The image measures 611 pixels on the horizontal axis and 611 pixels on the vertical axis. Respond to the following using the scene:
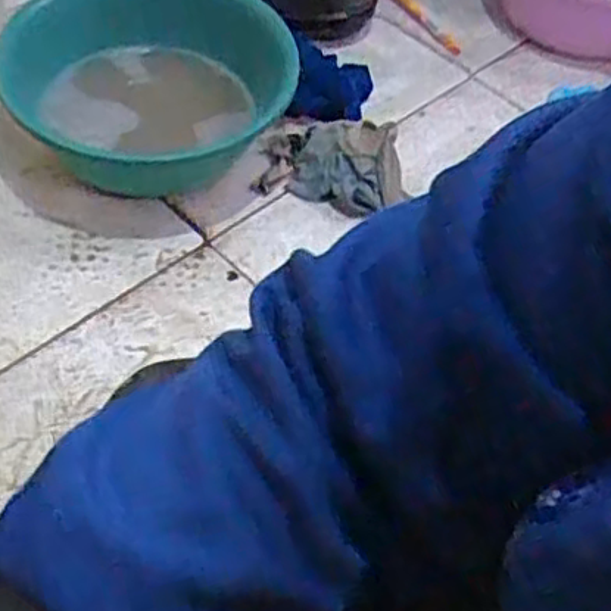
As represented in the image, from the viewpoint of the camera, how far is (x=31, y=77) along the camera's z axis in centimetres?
108.1

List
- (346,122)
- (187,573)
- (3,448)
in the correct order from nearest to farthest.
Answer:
(187,573), (3,448), (346,122)

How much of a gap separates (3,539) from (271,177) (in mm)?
862

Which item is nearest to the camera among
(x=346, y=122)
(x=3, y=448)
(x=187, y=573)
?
(x=187, y=573)

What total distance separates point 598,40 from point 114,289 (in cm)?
80.5

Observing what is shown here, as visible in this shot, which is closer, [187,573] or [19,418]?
[187,573]

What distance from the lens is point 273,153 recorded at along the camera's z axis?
1.107 metres

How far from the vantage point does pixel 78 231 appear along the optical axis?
1014 millimetres

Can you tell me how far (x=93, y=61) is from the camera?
1125mm

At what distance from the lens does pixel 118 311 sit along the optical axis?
3.160 feet

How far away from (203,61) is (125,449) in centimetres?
94.9

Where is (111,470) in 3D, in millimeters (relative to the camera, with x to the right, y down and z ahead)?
(-67, 57, 297)

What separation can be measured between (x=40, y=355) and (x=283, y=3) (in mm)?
587

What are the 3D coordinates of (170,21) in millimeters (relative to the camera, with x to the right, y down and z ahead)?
(-177, -367, 1141)

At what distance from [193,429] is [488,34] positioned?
46.03 inches

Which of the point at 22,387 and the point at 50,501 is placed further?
the point at 22,387

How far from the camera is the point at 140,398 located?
321 mm

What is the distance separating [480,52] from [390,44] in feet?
0.439

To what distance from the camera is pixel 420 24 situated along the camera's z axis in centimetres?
131.8

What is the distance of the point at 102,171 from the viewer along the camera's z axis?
3.206 ft

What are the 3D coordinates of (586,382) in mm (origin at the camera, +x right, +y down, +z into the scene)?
(83, 23, 279)

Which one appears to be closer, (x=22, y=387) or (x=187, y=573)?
(x=187, y=573)

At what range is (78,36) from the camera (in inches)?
43.12
